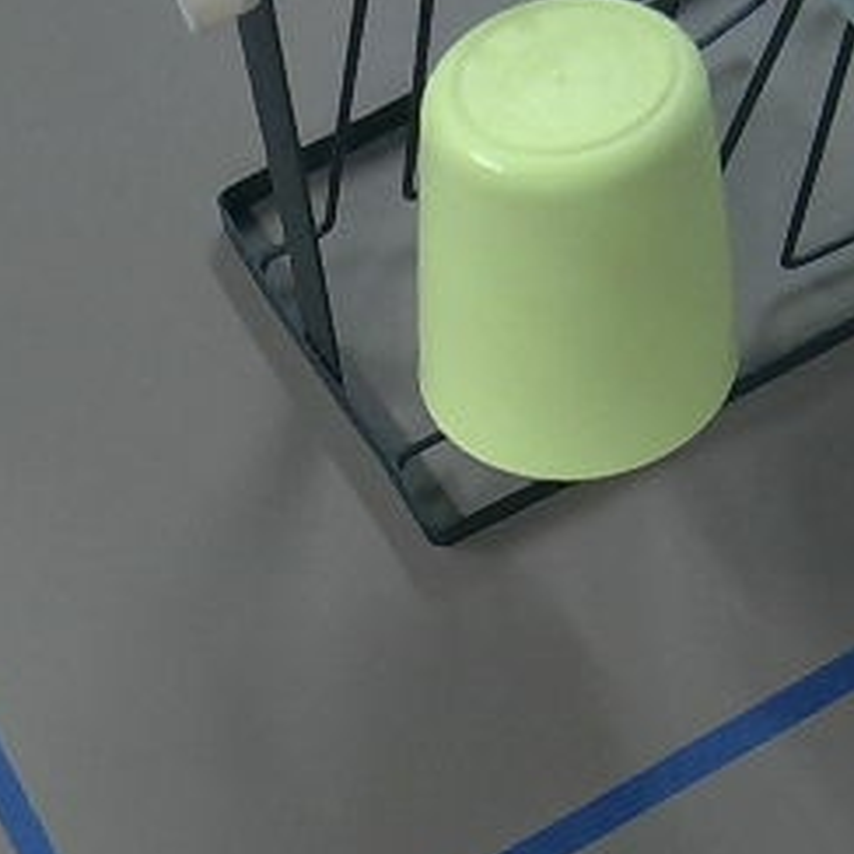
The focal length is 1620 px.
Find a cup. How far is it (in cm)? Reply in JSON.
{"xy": [575, 271], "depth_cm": 33.5}
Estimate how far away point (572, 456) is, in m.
0.38
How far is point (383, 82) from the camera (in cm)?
52.0
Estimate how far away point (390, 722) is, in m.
0.46
